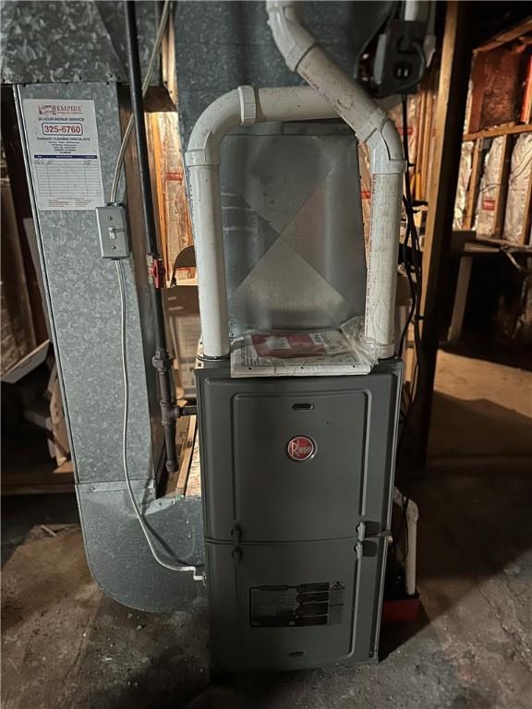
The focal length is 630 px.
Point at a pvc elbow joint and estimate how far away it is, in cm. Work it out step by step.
Pixel: (220, 125)
Opposite edges: (186, 164), (252, 87)
Size in pixels = sqrt((252 - 186)^2 + (164 - 87)^2) = 101 px
Real size ≈ 21.2 cm
Depth = focal length * real size / size in pixels = 630 * 21.2 / 101 = 132.2 cm
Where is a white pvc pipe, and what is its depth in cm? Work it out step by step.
Pixel: (209, 187)
Opposite edges: (203, 354), (255, 90)
Size in pixels = sqrt((255 - 203)^2 + (354 - 90)^2) = 269 px
Real size ≈ 56.9 cm
Depth = focal length * real size / size in pixels = 630 * 56.9 / 269 = 133.3 cm
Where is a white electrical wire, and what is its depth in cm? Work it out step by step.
Pixel: (126, 425)
Opposite edges: (114, 261), (159, 563)
Size in pixels = sqrt((159 - 114)^2 + (563 - 261)^2) = 305 px
Real size ≈ 85.2 cm
Depth = focal length * real size / size in pixels = 630 * 85.2 / 305 = 176.0 cm
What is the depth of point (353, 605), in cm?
165.0
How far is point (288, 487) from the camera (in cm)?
152.2
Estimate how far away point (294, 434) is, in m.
1.477
